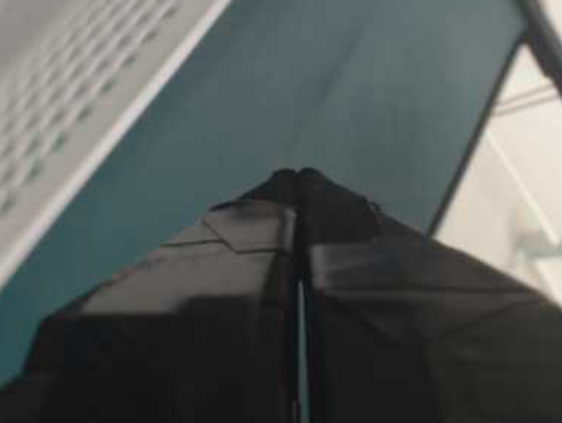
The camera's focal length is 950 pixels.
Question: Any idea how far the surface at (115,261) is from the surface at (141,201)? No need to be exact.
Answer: Approximately 3 cm.

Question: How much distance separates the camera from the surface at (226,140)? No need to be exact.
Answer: About 52 cm from the camera.

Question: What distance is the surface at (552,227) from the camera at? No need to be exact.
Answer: Maybe 191 cm.

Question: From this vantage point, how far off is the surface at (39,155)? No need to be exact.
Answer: The depth is 34 cm.

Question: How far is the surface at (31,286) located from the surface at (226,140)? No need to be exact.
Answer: The distance is about 14 cm.

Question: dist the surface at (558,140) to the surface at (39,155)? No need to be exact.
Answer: It's about 153 cm.

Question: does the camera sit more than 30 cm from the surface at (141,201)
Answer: yes

